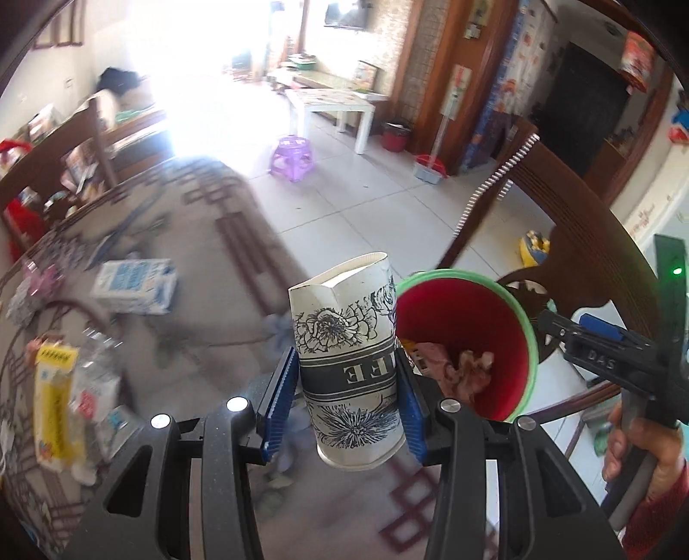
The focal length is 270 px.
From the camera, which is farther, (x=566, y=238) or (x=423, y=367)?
(x=423, y=367)

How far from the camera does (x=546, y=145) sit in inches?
88.60

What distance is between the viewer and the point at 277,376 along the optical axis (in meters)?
0.09

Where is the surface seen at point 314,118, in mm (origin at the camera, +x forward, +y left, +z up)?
(2315, 315, 1777)

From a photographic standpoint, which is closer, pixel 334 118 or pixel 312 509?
pixel 312 509

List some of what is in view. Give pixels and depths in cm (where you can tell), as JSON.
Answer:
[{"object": "red bin", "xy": [513, 315], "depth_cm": 33.9}, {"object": "blue-white milk carton", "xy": [138, 284], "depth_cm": 22.8}, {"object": "yellow box", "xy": [54, 401]}, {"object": "crushed white paper cup", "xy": [347, 358], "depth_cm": 9.6}, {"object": "white low table", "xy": [340, 104], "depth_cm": 153.1}, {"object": "crushed plastic bottle", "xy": [95, 388]}]

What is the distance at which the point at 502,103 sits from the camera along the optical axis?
5.098ft

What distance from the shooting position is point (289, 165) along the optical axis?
158.3 centimetres

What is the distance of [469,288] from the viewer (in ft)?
1.24

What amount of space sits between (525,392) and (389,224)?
4.369 ft

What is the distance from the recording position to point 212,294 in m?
0.28

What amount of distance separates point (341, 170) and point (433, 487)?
189.2cm

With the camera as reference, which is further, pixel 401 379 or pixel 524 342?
pixel 524 342

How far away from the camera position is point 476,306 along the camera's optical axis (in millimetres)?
390

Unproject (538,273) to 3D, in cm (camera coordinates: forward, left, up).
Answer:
(32.9, -29.8, 2.6)

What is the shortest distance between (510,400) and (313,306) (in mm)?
337

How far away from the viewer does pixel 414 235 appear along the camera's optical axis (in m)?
1.47

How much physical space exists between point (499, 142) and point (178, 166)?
2.87 m
